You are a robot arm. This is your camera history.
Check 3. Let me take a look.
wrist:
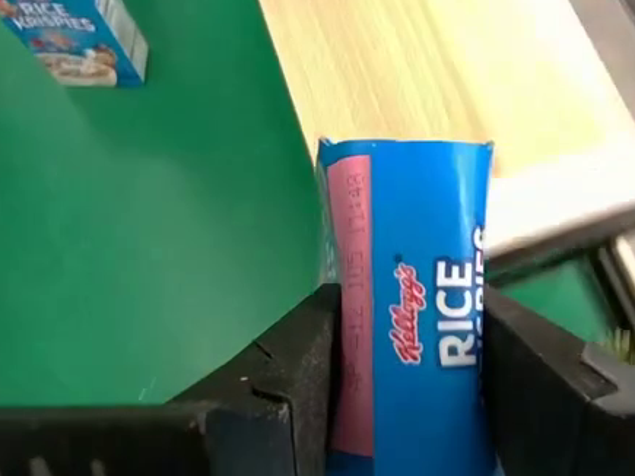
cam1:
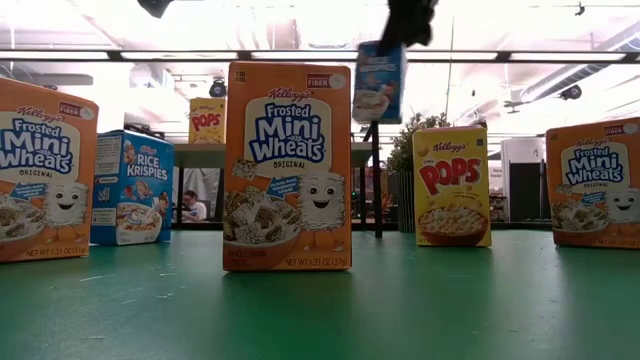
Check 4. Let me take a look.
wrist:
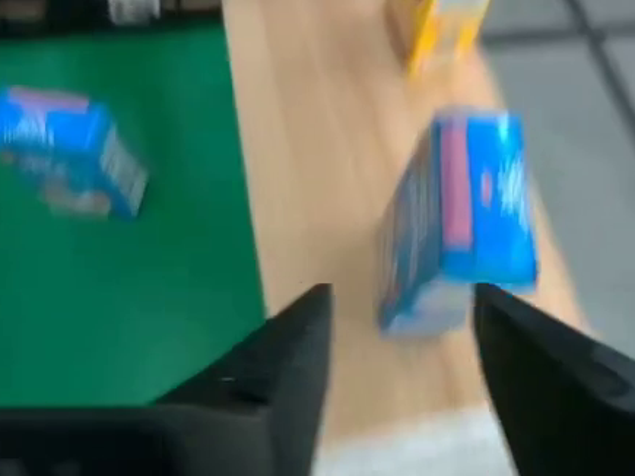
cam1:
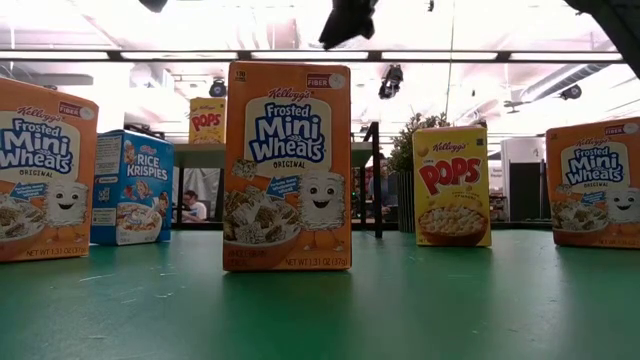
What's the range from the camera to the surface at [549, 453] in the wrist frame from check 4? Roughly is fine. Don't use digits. seven centimetres
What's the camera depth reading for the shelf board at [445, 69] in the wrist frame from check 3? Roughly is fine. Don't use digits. twenty-eight centimetres
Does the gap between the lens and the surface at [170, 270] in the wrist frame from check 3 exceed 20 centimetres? yep
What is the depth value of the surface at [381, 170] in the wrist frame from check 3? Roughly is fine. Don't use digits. nine centimetres
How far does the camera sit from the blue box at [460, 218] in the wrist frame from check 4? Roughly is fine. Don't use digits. seventeen centimetres
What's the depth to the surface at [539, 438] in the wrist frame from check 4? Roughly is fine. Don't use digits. seven centimetres
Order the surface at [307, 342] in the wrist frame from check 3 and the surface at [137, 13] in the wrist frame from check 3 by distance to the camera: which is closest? the surface at [307, 342] in the wrist frame from check 3
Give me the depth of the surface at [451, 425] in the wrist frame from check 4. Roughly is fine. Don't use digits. twenty-seven centimetres
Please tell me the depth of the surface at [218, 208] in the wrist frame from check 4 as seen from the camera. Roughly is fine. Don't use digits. forty-six centimetres
